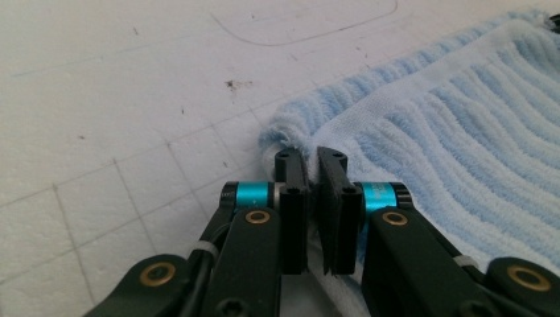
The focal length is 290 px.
### Please report the distance between the lens and the spot at pixel (243, 25).
Roughly 6.5 inches

### how far the spot at pixel (139, 19) from the spot at pixel (485, 211)
Roughly 7.3 inches

### distance from camera to the spot at pixel (233, 41)?
Roughly 6.1 inches

### What's the distance to the spot at pixel (211, 226) from the camera position?
Roughly 2.9 inches

### What's the as-the-crow-flies distance from the spot at pixel (506, 123) to the spot at pixel (233, 41)?
Roughly 6.3 inches

### Compute the depth of the spot at pixel (506, 123) in camera coordinates.
Roughly 6.3 inches

### Depth check: is the spot at pixel (139, 19) in front of the spot at pixel (485, 211) from the camera's point of view? Return a boolean.
False

### Find the distance between the spot at pixel (219, 241) and the camera.
Roughly 2.8 inches

